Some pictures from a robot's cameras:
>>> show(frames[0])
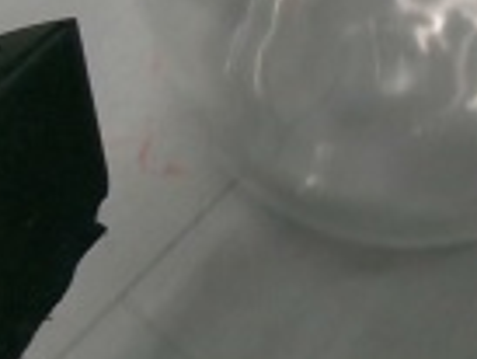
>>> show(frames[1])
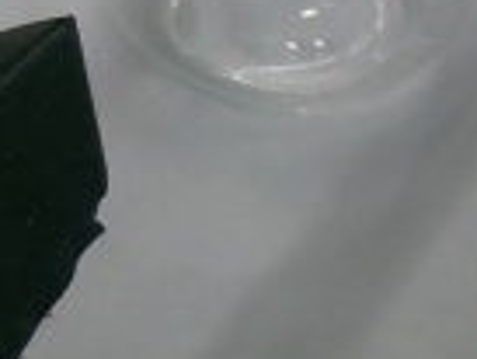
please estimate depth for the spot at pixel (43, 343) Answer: Around 6.0 inches.
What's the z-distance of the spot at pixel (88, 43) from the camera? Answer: That's 7.2 inches.
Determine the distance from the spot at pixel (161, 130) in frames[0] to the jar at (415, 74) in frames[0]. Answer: That's roughly 1.9 inches.
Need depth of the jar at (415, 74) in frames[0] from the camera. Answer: About 5.6 inches.
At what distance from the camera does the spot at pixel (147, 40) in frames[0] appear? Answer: The spot at pixel (147, 40) in frames[0] sits about 6.1 inches away.
